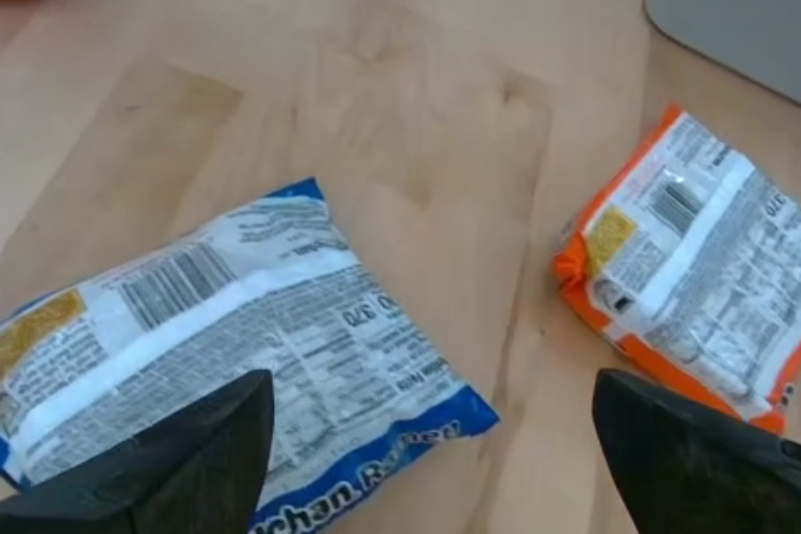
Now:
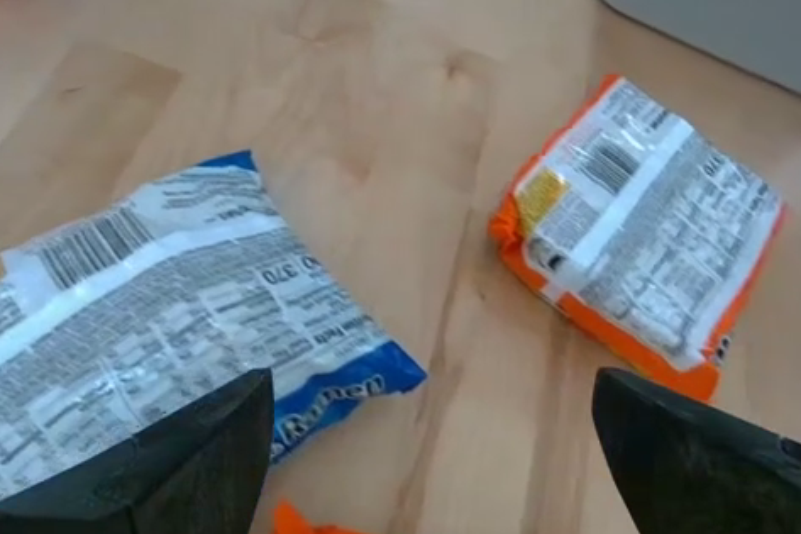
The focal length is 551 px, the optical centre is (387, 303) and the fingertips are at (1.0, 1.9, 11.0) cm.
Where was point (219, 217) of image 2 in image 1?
[294, 252]
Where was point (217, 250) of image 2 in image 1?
[298, 290]
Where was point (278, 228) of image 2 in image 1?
[353, 265]
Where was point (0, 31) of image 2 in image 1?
[60, 44]
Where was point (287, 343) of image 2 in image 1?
[373, 390]
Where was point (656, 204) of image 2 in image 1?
[721, 246]
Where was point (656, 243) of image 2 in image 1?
[721, 286]
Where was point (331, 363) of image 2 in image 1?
[413, 410]
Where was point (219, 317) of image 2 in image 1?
[306, 363]
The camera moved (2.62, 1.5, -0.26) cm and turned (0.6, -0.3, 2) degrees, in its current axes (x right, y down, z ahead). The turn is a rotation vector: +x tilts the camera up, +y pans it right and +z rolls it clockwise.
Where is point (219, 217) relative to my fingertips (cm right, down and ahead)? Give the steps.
In image 1: (294, 252)
Lens distortion: small
Without the rotation = (294, 252) rotated by (-0.6, 0.3, -2) degrees = (295, 261)
Disparity in x = 295 - 219 = 76 px
Pixels from centre = 295 - 387 = -92 px
Depth = (focal length * move right - pixels from centre * move ahead) / disparity = (551 * 2.62 - (-92) * (-0.26)) / 76 = (1443.62 - 23.92) / 76 = 1419.7 / 76 = 18.7 cm
Right of the camera = (x - centre x) * depth / focal length = (219 - 387) * 18.7 / 551 = -5.7 cm
Down from the camera = (y - centre y) * depth / focal length = (217 - 303) * 18.7 / 551 = -2.9 cm
Offset = (right, down, depth) - fingertips = (-5.7, -2.9, 18.7) - (1.0, 1.9, 11.0) = (-6.7, -4.8, 7.7) cm
Between the fingers? no
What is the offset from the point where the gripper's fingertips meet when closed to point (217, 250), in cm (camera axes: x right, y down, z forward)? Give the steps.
In image 1: (298, 290)
Lens distortion: small
Without the rotation = (298, 290) rotated by (-0.6, 0.3, -2) degrees = (301, 299)
Disparity in x = 301 - 217 = 84 px
Pixels from centre = 301 - 387 = -86 px
Depth = (focal length * move right - pixels from centre * move ahead) / disparity = (551 * 2.62 - (-86) * (-0.26)) / 84 = (1443.62 - 22.36) / 84 = 1421.26 / 84 = 16.9 cm
Right of the camera = (x - centre x) * depth / focal length = (217 - 387) * 16.9 / 551 = -5.2 cm
Down from the camera = (y - centre y) * depth / focal length = (250 - 303) * 16.9 / 551 = -1.6 cm
Offset = (right, down, depth) - fingertips = (-5.2, -1.6, 16.9) - (1.0, 1.9, 11.0) = (-6.2, -3.5, 5.9) cm
Between the fingers? no
